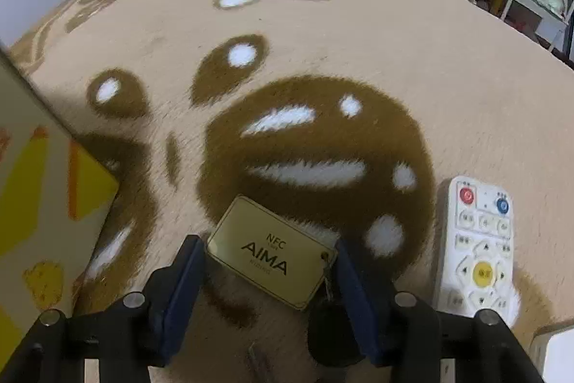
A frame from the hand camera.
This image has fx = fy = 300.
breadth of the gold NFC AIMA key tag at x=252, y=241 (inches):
1.1
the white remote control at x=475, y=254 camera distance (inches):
3.8
